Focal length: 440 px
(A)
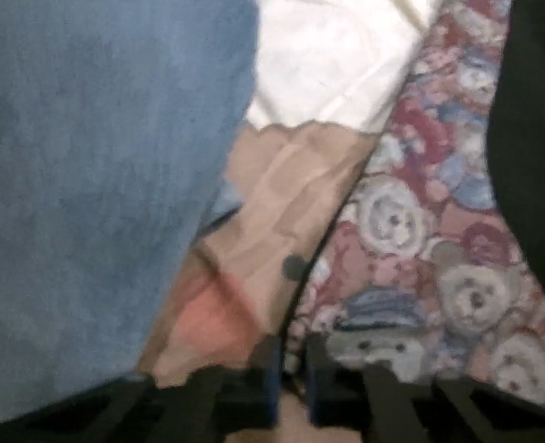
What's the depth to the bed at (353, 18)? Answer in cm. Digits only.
24.4
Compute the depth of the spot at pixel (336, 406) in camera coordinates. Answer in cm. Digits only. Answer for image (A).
9.5
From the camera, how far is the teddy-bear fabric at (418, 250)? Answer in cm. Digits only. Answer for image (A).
18.3
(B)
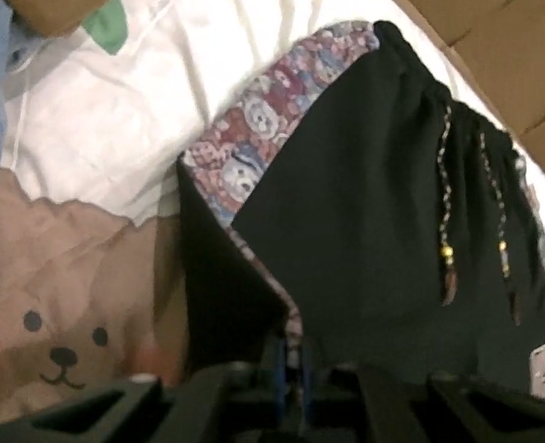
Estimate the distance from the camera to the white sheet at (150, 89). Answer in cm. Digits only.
28.6
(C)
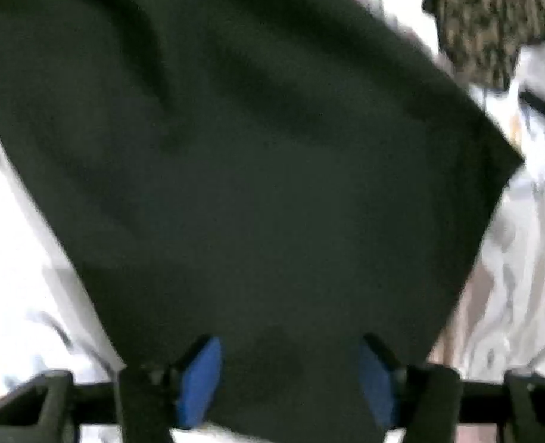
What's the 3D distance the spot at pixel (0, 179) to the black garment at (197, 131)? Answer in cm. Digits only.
11.9
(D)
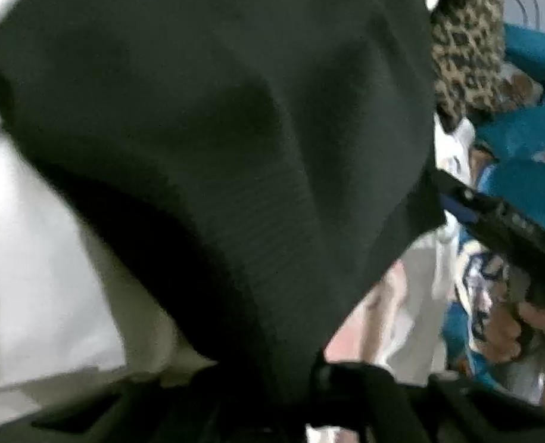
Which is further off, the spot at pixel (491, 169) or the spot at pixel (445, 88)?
spot at pixel (491, 169)
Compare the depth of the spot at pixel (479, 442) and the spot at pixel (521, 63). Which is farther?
spot at pixel (521, 63)
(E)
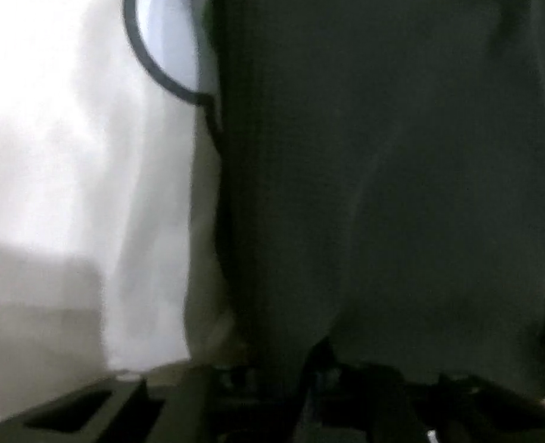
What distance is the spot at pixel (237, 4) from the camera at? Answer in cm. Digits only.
11.8
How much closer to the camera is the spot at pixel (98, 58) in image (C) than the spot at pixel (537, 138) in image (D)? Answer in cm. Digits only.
33.2
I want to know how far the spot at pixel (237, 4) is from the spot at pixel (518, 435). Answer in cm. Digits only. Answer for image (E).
12.7
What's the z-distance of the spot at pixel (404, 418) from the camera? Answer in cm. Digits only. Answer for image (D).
7.5
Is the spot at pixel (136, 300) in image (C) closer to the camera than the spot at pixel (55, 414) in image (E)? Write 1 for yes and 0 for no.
0
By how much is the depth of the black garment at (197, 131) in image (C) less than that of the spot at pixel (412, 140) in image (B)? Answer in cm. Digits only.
17.7
